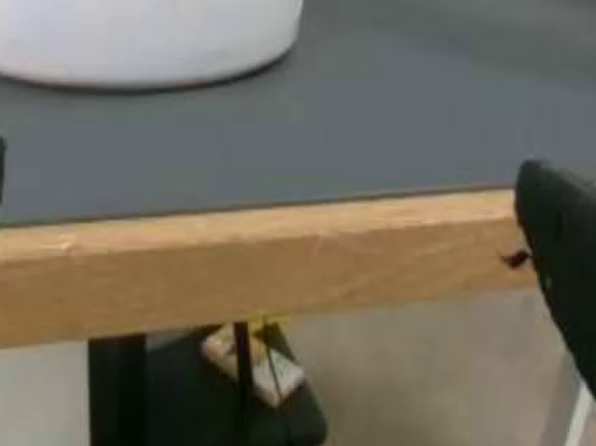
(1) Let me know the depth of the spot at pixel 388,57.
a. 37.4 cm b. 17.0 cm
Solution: a. 37.4 cm
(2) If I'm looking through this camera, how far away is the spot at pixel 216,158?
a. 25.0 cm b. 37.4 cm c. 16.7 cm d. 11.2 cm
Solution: a. 25.0 cm
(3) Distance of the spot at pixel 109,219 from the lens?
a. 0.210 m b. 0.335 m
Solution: a. 0.210 m
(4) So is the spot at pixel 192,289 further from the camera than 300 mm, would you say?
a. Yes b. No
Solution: b. No
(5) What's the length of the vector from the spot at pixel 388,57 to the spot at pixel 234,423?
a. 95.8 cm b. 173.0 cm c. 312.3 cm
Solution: a. 95.8 cm
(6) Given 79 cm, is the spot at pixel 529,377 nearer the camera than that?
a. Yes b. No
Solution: b. No
